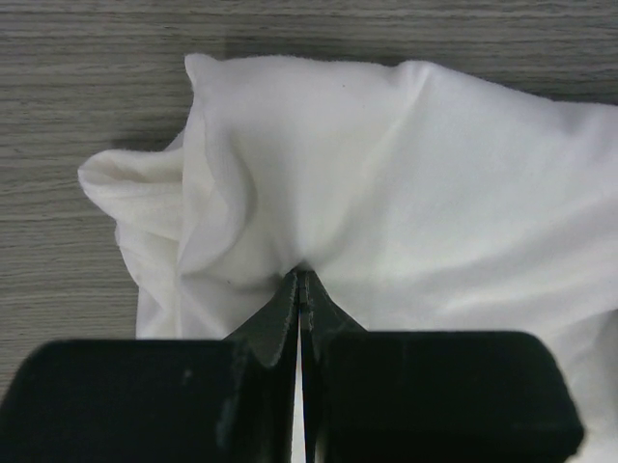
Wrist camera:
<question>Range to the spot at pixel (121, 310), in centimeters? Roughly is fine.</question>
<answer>16 centimeters</answer>
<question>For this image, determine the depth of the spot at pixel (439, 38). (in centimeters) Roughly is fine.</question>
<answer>13 centimeters</answer>
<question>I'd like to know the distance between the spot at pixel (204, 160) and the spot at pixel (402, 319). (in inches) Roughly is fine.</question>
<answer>4 inches</answer>
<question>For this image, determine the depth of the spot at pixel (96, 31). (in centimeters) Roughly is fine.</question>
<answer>12 centimeters</answer>
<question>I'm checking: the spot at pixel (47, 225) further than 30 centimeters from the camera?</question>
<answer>nope</answer>
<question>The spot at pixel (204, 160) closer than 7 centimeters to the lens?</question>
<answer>nope</answer>
